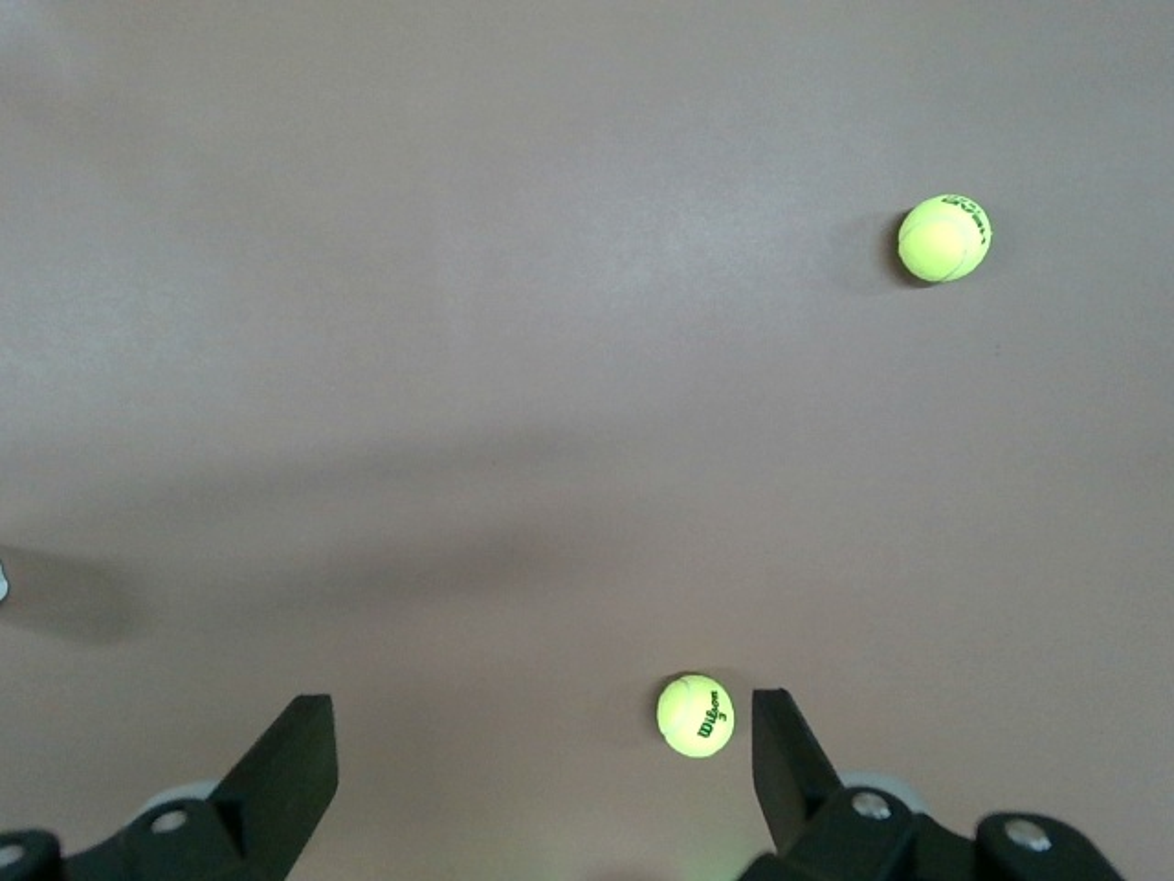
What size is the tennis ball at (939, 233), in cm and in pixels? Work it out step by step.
Real size ≈ 6.4 cm
Edge pixels: (914, 208), (972, 266)
Apparent size = √((972 − 914)² + (266 − 208)²) = 82 px
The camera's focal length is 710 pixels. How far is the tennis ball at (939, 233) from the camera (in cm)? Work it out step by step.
Depth = focal length × real size ÷ apparent size = 710 × 6.4 ÷ 82 = 55.4 cm
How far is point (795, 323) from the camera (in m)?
0.608
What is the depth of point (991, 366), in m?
0.612
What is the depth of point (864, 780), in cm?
68.0
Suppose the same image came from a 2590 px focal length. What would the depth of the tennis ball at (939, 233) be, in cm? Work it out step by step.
Depth = focal length × real size ÷ apparent size = 2590 × 6.4 ÷ 82 = 202.1 cm
